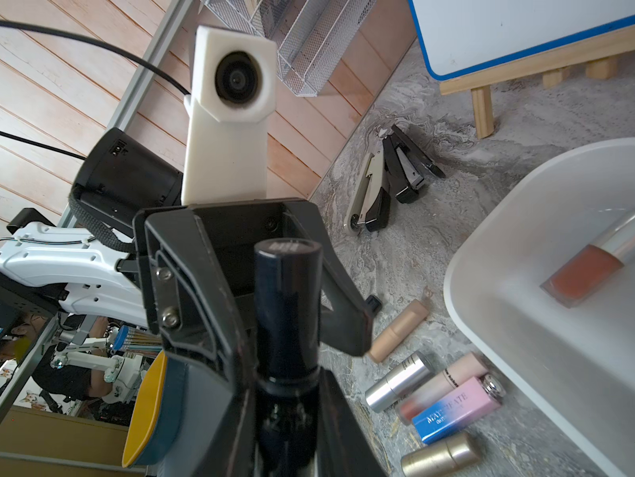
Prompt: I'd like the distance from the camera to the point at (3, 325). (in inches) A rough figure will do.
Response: About 22 inches from the camera.

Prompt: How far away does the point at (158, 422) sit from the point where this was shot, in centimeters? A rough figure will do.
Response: It's 56 centimeters away.

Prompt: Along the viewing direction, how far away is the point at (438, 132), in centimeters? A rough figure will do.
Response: Looks like 43 centimeters.

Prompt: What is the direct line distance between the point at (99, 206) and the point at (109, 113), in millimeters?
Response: Roughly 490 millimeters.

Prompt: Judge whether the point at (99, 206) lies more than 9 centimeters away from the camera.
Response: Yes

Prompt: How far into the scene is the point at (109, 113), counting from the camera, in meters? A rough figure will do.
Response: That's 0.50 meters.

